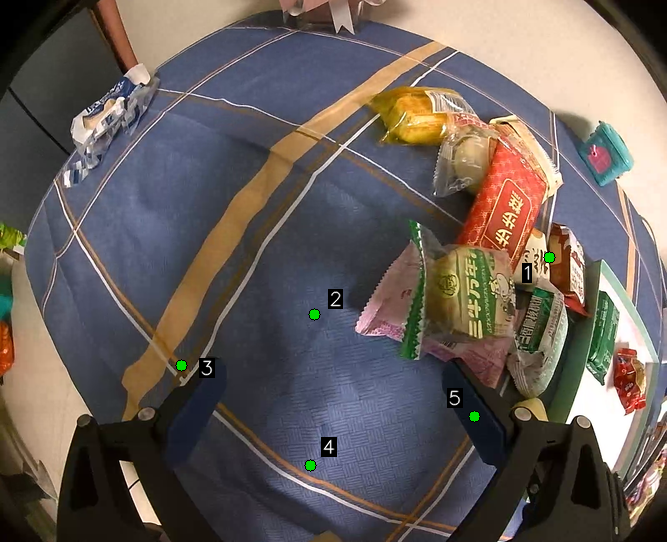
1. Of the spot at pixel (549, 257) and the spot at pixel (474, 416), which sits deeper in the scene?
The spot at pixel (549, 257).
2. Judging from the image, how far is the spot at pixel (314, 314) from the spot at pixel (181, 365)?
Approximately 100 millimeters.
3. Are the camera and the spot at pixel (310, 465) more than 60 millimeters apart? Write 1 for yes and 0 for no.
1
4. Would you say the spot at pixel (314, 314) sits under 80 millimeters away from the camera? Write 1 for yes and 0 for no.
0
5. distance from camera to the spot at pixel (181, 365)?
Approximately 148 millimeters.
